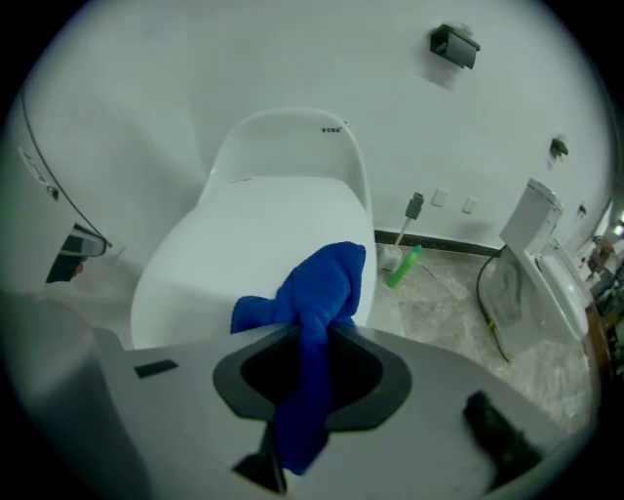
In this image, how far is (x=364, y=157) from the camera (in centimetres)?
56.4

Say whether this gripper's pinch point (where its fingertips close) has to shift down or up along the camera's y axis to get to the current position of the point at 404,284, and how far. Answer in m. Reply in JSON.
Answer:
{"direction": "down", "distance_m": 0.121}

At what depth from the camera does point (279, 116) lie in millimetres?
299

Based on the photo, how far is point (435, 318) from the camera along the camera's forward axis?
0.519 m

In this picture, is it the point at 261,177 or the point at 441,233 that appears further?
the point at 441,233

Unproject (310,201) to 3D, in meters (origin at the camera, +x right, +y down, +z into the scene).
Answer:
(-0.005, -0.086, 0.259)

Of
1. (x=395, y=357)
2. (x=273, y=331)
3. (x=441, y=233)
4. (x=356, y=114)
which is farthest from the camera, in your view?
(x=441, y=233)

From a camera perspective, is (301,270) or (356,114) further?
(356,114)

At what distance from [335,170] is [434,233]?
32.81 inches

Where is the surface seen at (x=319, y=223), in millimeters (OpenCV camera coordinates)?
(9, -40, 219)

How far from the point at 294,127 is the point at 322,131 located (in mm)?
71

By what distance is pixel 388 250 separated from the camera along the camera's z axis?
2.260 ft

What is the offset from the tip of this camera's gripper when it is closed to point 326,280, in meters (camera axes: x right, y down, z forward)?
(0.017, -0.029, 0.003)

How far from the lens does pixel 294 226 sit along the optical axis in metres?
0.213

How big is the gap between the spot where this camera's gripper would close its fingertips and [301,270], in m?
0.037

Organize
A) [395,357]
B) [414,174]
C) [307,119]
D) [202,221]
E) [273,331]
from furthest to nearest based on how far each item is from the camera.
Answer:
[414,174] > [307,119] > [202,221] > [273,331] > [395,357]

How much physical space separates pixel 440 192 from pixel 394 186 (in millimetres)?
271

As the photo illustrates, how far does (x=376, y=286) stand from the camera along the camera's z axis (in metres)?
0.641

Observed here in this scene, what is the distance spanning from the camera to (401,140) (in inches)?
19.08

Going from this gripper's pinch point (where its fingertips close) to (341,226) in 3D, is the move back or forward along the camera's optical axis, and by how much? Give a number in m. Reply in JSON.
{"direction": "forward", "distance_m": 0.110}

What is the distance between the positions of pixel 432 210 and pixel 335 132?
28.06 inches

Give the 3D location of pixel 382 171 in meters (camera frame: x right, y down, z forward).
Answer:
(0.318, -0.358, 0.592)

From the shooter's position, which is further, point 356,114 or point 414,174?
point 414,174

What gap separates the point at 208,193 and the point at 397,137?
2.371 feet

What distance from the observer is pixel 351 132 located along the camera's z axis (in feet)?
0.996

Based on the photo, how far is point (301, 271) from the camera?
0.383 ft

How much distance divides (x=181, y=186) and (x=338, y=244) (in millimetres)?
829
